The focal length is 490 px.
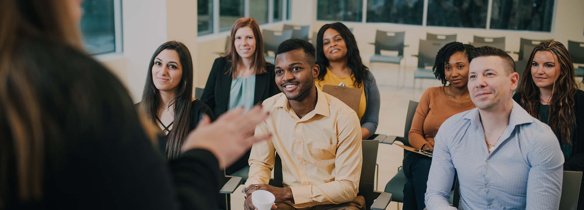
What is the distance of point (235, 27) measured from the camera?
361 cm

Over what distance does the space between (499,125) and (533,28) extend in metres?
9.09

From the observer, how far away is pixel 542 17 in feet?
32.3

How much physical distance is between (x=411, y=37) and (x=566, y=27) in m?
2.92

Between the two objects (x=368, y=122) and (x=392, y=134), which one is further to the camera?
(x=392, y=134)

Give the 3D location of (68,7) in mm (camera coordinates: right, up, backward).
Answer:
(-328, 143, -720)

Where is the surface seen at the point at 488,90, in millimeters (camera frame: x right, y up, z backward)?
(772, 56, -1927)

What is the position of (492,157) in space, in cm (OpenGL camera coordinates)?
(80, -21, -195)

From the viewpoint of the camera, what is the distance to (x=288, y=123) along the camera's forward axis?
238 centimetres

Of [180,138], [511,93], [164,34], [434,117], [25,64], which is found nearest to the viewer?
[25,64]

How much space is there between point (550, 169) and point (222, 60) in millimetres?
2396

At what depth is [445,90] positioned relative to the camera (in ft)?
10.1

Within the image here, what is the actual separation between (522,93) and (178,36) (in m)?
3.46

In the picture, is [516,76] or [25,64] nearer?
[25,64]

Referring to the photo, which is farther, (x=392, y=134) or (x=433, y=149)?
(x=392, y=134)

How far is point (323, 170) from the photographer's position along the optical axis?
7.68ft

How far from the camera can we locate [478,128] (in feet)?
6.63

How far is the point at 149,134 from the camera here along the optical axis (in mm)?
793

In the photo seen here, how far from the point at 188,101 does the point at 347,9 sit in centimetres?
906

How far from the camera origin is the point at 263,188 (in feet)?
7.17

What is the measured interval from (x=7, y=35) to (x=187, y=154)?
0.37 metres

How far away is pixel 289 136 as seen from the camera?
237cm

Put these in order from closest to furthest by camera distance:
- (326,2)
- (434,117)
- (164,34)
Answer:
(434,117) → (164,34) → (326,2)
